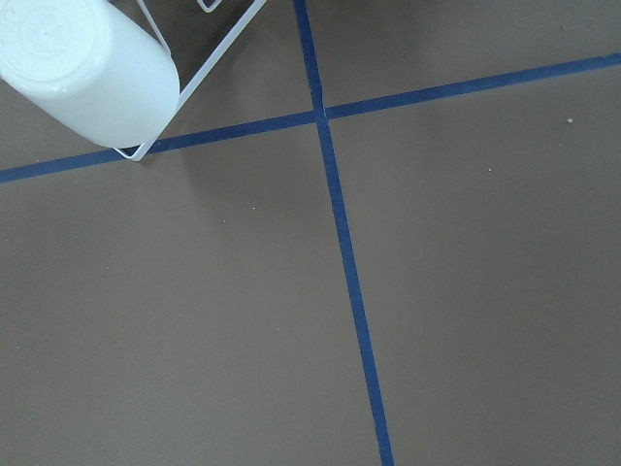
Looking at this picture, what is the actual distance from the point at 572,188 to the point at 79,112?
35.4 centimetres

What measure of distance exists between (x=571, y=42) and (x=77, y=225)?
1.389 feet

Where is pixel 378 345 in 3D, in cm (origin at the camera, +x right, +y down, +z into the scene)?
(5.5, 8.8, 36.3)

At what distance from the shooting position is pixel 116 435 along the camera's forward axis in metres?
0.363

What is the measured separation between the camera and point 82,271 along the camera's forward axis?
1.187 feet

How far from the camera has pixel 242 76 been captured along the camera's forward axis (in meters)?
0.361

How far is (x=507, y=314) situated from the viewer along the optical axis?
0.363m

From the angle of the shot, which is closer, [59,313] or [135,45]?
[135,45]

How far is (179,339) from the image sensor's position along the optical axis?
363 mm

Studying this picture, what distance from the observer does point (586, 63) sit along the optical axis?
1.184ft

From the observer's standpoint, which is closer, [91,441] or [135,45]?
[135,45]

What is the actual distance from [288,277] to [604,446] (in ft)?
0.956

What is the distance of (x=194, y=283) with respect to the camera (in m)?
0.362

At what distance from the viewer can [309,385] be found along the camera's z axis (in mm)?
363

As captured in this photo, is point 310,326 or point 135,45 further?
point 310,326

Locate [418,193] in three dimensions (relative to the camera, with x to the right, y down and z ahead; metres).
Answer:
(0.086, -0.034, 0.362)

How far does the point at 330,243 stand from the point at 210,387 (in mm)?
151

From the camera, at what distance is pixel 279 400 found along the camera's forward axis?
36.3 centimetres

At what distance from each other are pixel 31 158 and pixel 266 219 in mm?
194

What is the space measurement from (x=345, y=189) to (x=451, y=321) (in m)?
0.136

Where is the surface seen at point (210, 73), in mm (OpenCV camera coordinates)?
(-81, -130, 361)
